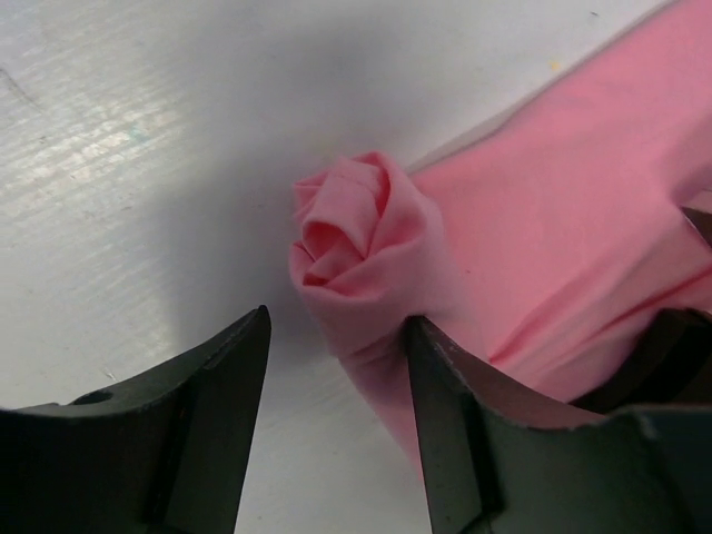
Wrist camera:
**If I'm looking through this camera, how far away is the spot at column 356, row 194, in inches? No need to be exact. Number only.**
5

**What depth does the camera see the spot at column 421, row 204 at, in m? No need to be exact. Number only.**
0.14

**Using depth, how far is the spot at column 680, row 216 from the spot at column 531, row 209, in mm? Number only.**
77

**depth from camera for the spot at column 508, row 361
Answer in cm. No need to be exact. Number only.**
19

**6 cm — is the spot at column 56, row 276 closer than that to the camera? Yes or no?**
no

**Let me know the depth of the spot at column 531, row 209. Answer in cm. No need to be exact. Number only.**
17

